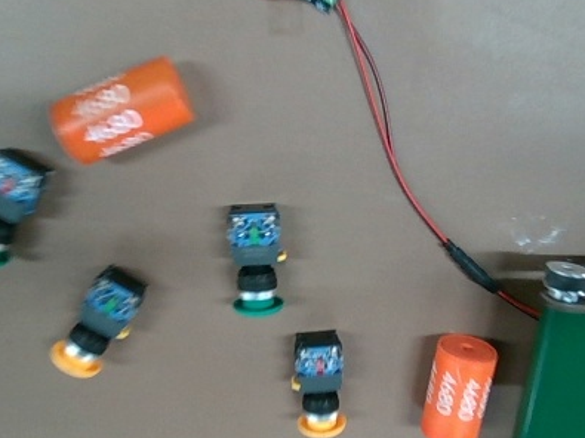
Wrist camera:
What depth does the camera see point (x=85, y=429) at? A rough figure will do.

18 inches

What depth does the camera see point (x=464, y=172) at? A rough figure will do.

17 inches

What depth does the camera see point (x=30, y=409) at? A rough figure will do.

18 inches

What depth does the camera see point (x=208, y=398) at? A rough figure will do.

18 inches

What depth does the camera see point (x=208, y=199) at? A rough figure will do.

17 inches

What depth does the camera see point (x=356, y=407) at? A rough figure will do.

19 inches

